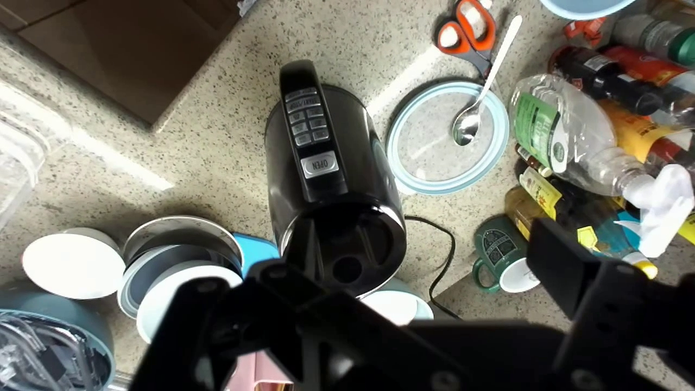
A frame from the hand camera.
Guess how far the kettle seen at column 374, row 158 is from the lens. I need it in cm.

40.8 cm

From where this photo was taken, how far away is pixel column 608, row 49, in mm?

553 mm

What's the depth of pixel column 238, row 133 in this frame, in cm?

55.1 cm

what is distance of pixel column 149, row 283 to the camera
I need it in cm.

56.2 cm

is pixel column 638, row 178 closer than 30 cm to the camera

no

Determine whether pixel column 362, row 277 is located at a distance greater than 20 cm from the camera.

yes

